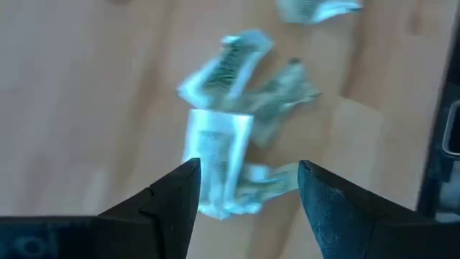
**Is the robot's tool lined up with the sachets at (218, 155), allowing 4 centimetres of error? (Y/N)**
Y.

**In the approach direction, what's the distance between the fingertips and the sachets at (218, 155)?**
Roughly 1.2 inches.

